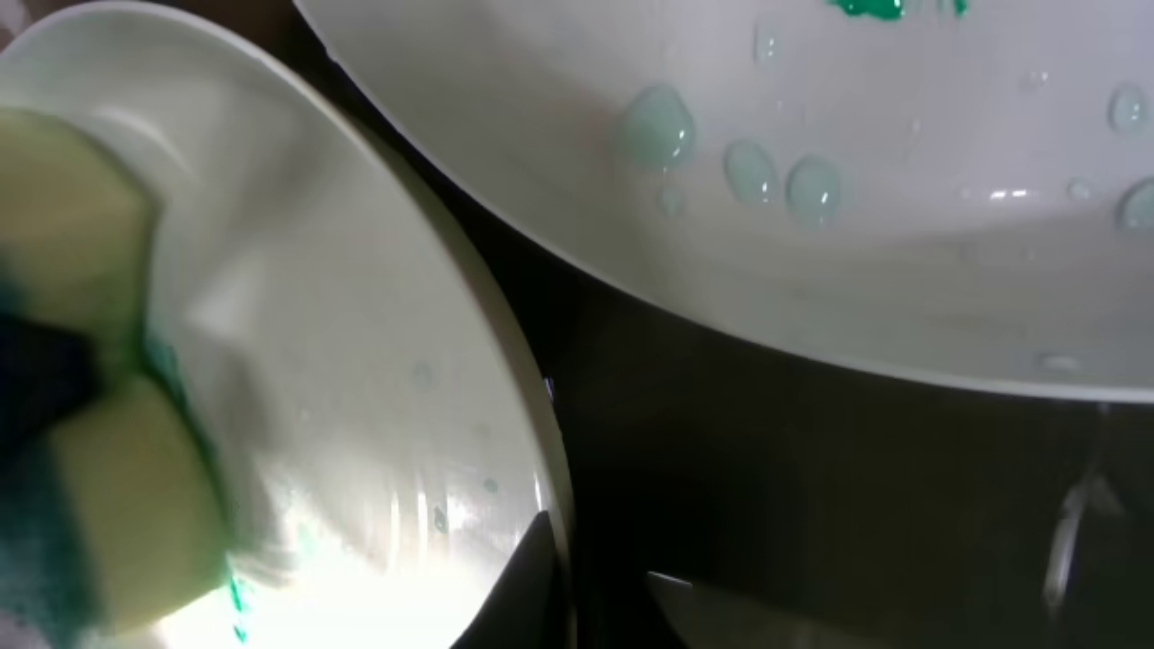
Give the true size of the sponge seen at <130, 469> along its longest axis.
2.0 inches
